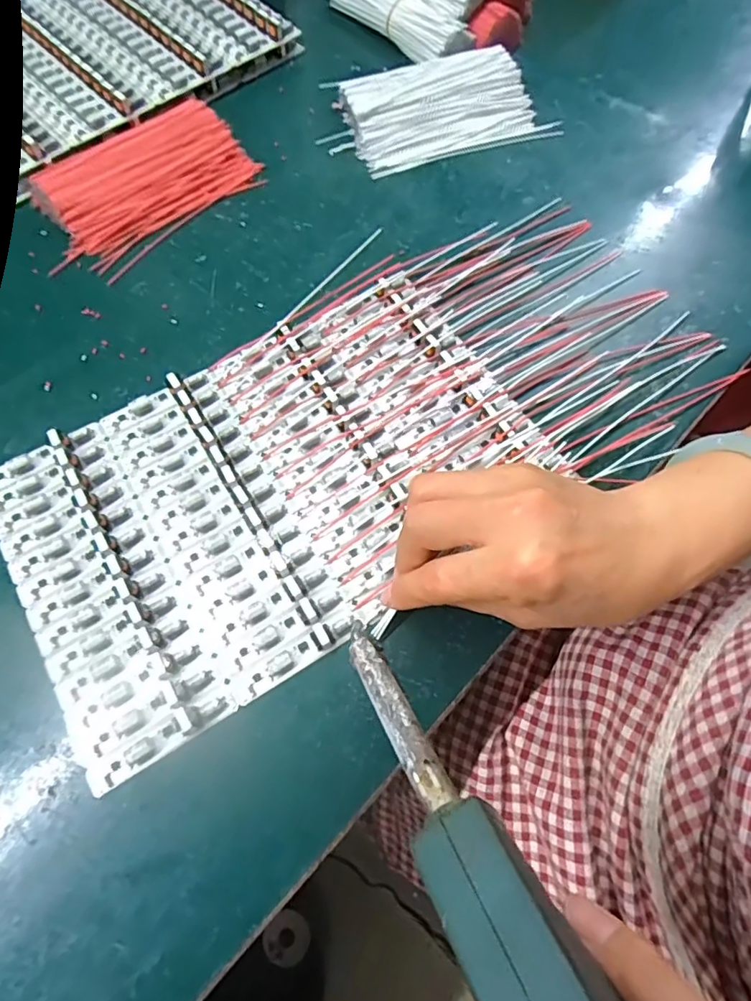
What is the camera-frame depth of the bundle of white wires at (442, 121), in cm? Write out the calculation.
Edge pixels: (329, 150), (533, 104)
Actual span parallel to the image plane ≈ 16.7 cm
Apparent span = √((533 − 329)² + (150 − 104)²) = 209 px
Focal length ≈ 540 px
Depth = focal length × actual span ÷ apparent span = 540 × 16.7 ÷ 209 = 43.1 cm
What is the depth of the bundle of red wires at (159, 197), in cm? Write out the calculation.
Edge pixels: (51, 272), (240, 143)
Actual span parallel to the image plane ≈ 16.7 cm
Apparent span = √((240 − 51)² + (272 − 143)²) = 229 px
Depth = focal length × actual span ÷ apparent span = 540 × 16.7 ÷ 229 = 39.4 cm
